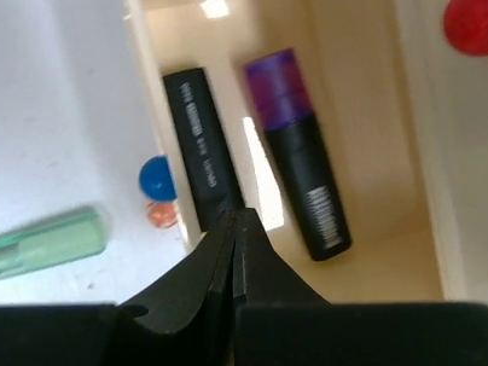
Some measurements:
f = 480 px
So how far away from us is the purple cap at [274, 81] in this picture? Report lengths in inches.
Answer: 8.5 in
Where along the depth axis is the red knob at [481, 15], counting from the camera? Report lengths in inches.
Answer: 4.8 in
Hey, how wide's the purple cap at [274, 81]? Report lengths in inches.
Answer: 0.9 in
